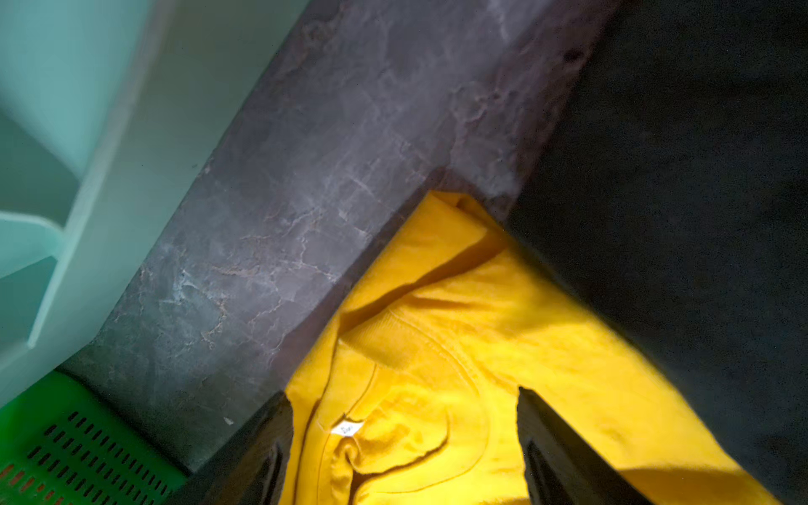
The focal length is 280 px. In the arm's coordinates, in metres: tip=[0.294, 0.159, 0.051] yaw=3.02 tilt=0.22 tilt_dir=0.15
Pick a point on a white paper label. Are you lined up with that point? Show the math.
White paper label: at (346, 428)
Going straight down, the gripper lands at: (412, 356)
Gap right in the image: about -0.034 m
Gap up in the image: about -0.063 m
Image right, in the arm's axes = (cos(yaw), sin(yaw)) = (cos(3.02), sin(3.02)) = (-0.993, 0.121)
Image up, in the arm's axes = (-sin(yaw), cos(yaw)) = (-0.121, -0.993)
Move = gap right * image right + gap up * image up = -0.034 * (-0.993, 0.121) + (-0.063) * (-0.121, -0.993) = (0.041, 0.058) m
Goal = tip + move = (0.294, 0.159) + (0.041, 0.058) = (0.335, 0.217) m
Length of the move = sqrt(0.041^2 + 0.058^2) = 0.071 m
Lined up (within 0.02 m)? 0.071 >= 0.02, so no
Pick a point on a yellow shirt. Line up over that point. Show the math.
Yellow shirt: at (453, 327)
Going straight down, the gripper lands at: (412, 356)
Gap right in the image: about 0.014 m
Gap up in the image: about 0.014 m
Image right, in the arm's axes = (cos(yaw), sin(yaw)) = (cos(3.02), sin(3.02)) = (-0.993, 0.121)
Image up, in the arm's axes = (-sin(yaw), cos(yaw)) = (-0.121, -0.993)
Move = gap right * image right + gap up * image up = 0.014 * (-0.993, 0.121) + 0.014 * (-0.121, -0.993) = (-0.016, -0.012) m
Goal = tip + move = (0.294, 0.159) + (-0.016, -0.012) = (0.278, 0.147) m
Length of the move = sqrt((-0.016)^2 + (-0.012)^2) = 0.02000 m
Already lined up (within 0.02 m)? 0.02000 >= 0.02, so no
